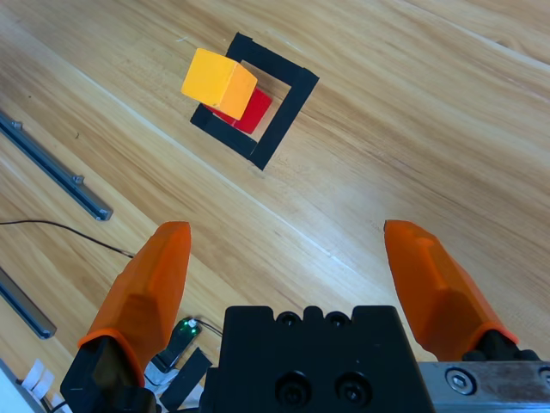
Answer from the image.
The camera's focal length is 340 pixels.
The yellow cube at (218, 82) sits 25.8 cm from the camera.
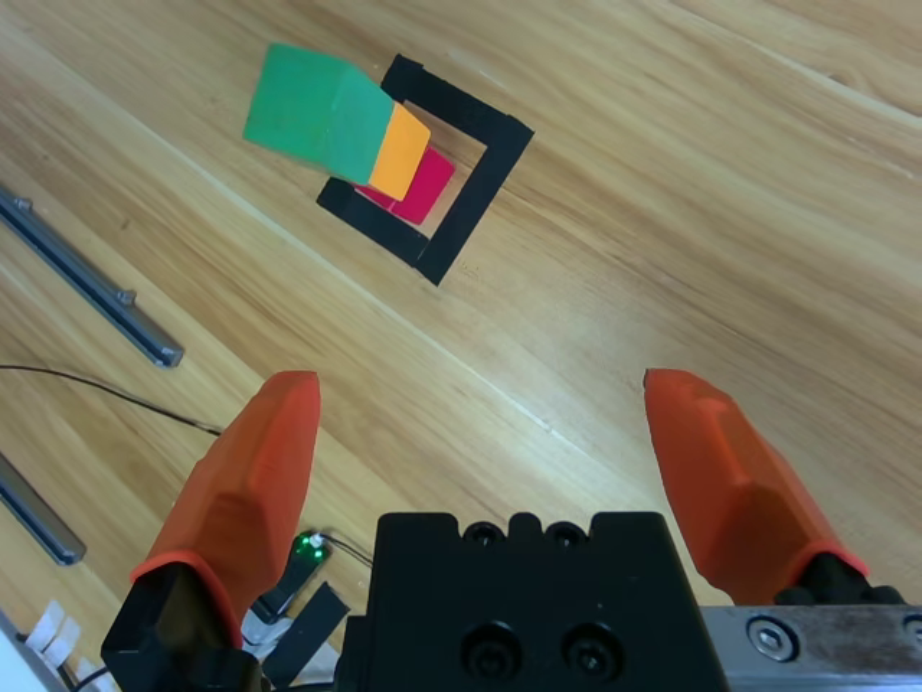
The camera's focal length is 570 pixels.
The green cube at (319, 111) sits 22.0 cm from the camera.
